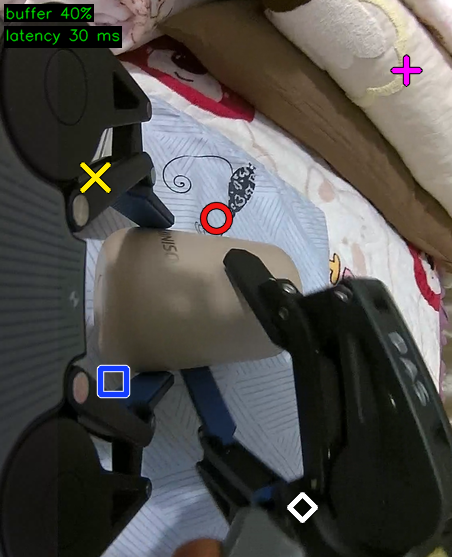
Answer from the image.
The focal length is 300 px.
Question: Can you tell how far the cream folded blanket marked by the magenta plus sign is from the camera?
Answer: Approximately 23.2 cm.

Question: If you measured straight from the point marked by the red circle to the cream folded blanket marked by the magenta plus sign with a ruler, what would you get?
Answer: ~28.0 cm

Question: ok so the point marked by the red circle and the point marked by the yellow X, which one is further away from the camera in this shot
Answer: Probably the point marked by the red circle.

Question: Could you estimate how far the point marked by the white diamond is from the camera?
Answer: Its depth is about 8.3 cm.

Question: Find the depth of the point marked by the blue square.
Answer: 15.8 cm from the camera.

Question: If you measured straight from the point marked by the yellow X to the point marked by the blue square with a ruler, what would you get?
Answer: My estimate is 12.7 cm.

